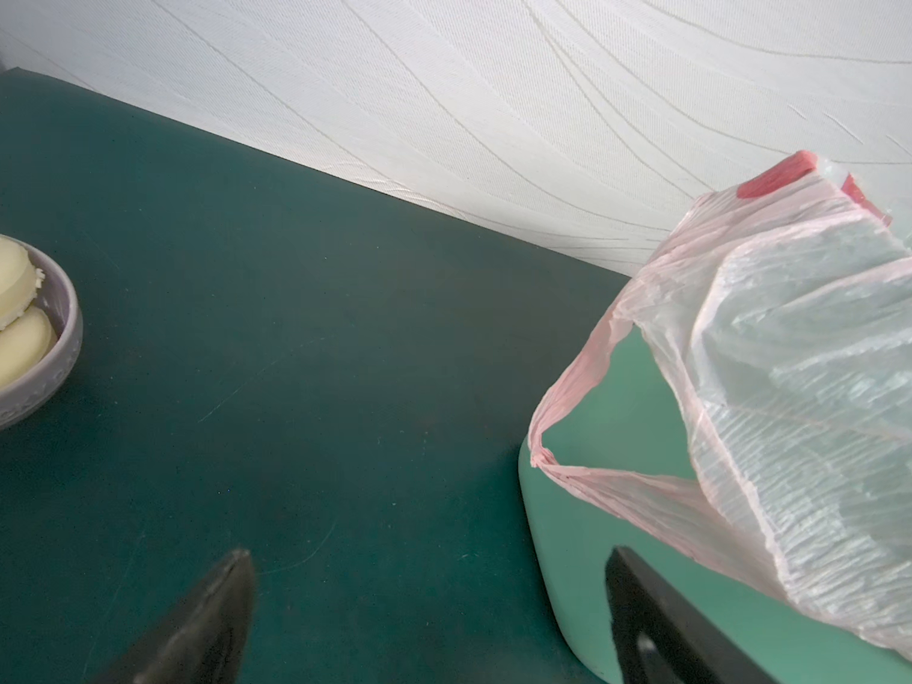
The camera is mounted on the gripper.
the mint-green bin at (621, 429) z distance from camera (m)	0.224
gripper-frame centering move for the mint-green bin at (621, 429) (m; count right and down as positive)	[+0.107, +0.051]
